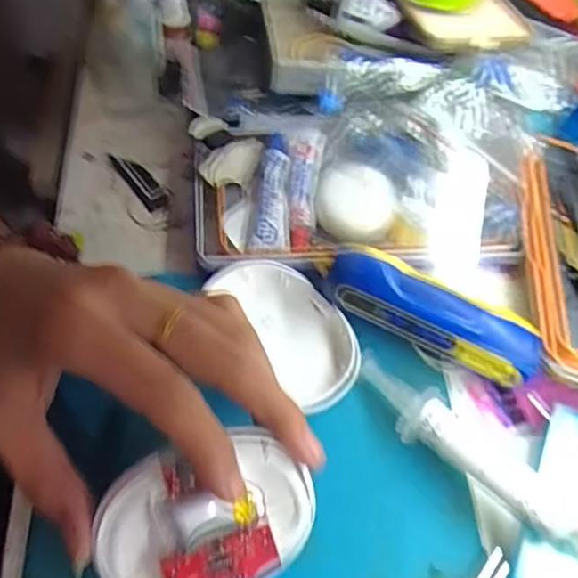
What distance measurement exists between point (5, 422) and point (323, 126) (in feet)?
0.828

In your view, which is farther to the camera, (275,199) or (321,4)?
(321,4)

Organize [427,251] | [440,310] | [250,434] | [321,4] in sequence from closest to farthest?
1. [250,434]
2. [440,310]
3. [427,251]
4. [321,4]

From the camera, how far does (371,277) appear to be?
30.6 cm

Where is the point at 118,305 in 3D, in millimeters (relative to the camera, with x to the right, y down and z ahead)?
(-66, 7, 231)

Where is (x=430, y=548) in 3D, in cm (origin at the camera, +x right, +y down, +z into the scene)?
(6.4, 11.7, 27.0)

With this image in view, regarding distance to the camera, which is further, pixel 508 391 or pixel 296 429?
pixel 508 391

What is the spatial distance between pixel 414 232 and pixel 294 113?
11.6 centimetres

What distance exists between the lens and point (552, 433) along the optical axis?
29.2cm

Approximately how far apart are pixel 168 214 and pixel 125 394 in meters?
0.167

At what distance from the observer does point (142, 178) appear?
1.233 ft

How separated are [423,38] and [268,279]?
189mm

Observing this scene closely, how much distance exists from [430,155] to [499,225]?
0.058 m

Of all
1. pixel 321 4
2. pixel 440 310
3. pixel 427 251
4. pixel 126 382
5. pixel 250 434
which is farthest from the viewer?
pixel 321 4

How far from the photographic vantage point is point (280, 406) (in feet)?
0.778

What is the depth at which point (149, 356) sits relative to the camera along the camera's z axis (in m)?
0.220

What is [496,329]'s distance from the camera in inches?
11.38

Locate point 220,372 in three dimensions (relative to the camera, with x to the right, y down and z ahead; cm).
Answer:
(-2.7, 3.3, 23.7)

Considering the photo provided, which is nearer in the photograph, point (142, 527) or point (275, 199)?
point (142, 527)

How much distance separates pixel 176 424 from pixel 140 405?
1.5cm

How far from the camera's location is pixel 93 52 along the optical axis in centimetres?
38.6

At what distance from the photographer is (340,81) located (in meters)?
0.371

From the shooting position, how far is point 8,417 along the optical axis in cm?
22.9
